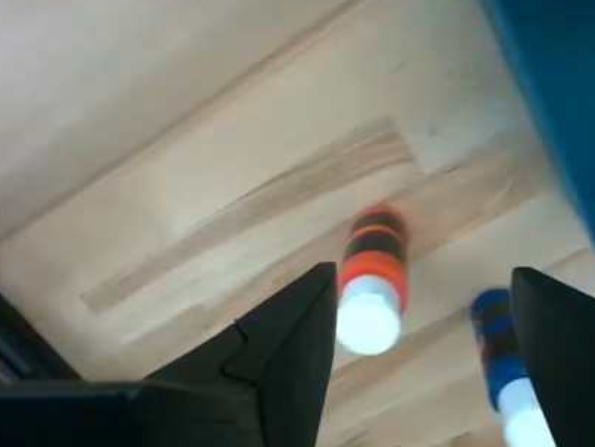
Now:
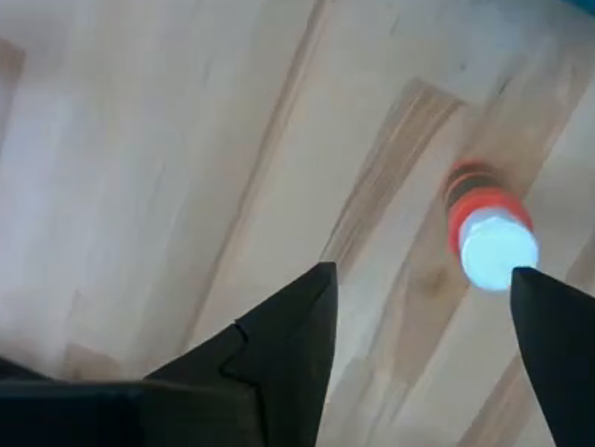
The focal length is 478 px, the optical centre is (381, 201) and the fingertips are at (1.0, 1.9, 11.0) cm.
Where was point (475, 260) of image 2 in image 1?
[347, 323]
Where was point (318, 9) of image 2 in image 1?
[346, 8]
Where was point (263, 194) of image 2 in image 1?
[201, 129]
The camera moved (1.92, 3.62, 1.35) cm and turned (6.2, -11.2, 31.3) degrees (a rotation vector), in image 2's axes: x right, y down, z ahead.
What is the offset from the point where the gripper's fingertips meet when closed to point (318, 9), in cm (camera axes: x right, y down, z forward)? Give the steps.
Same point in image 1: (346, 8)
Lens distortion: small
With the camera's turn undone = (346, 8) rotated by (-6.2, 11.2, -31.3) degrees = (357, 85)
Parallax in y = 85 - 9 = 76 px
Pixels from centre = 85 - 201 = -116 px
Depth = (focal length * move down - pixels from centre * move ahead) / parallax = (478 * 3.62 - (-116) * 1.35) / 76 = (1730.36 - (-156.6)) / 76 = 1886.96 / 76 = 24.8 cm
Right of the camera = (x - centre x) * depth / focal length = (318 - 381) * 24.8 / 478 = -3.3 cm
Down from the camera = (y - centre y) * depth / focal length = (9 - 201) * 24.8 / 478 = -10.0 cm
Offset = (right, down, depth) - fingertips = (-3.3, -10.0, 24.8) - (1.0, 1.9, 11.0) = (-4.3, -11.9, 13.8) cm
Between the fingers? no
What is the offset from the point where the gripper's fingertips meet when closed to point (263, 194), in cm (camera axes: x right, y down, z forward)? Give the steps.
Same point in image 1: (201, 129)
Lens distortion: small
With the camera's turn undone = (201, 129) rotated by (-6.2, 11.2, -31.3) degrees = (301, 255)
Parallax in y = 255 - 194 = 61 px
Pixels from centre = 255 - 201 = 54 px
Depth = (focal length * move down - pixels from centre * move ahead) / parallax = (478 * 3.62 - 54 * 1.35) / 61 = (1730.36 - 72.9) / 61 = 1657.46 / 61 = 27.2 cm
Right of the camera = (x - centre x) * depth / focal length = (263 - 381) * 27.2 / 478 = -6.7 cm
Down from the camera = (y - centre y) * depth / focal length = (194 - 201) * 27.2 / 478 = -0.4 cm
Offset = (right, down, depth) - fingertips = (-6.7, -0.4, 27.2) - (1.0, 1.9, 11.0) = (-7.7, -2.3, 16.2) cm
Between the fingers? no
